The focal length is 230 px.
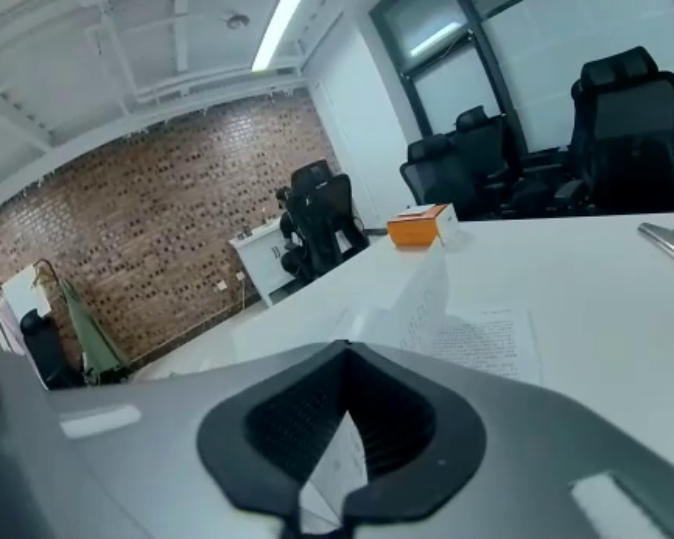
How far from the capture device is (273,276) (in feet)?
8.382

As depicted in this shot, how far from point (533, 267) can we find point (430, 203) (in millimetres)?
1343

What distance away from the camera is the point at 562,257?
0.263 metres

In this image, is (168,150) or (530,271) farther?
(168,150)

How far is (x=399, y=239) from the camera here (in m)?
0.571

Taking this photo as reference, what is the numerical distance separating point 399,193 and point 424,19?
185.8 cm

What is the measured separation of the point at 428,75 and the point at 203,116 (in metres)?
2.571

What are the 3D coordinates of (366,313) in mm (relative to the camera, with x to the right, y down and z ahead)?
(48, 74, 387)

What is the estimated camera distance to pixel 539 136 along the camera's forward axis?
1.293 meters

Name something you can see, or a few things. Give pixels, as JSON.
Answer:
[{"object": "sheet", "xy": [439, 284]}]

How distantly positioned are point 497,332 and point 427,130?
8.068 ft

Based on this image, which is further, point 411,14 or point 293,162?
point 293,162

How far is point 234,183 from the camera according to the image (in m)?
2.519

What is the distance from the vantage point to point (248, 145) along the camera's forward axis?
2518 millimetres

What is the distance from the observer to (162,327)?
2.393m

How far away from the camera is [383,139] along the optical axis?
2.221 metres

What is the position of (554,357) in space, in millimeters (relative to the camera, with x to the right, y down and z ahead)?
(205, 95, 173)
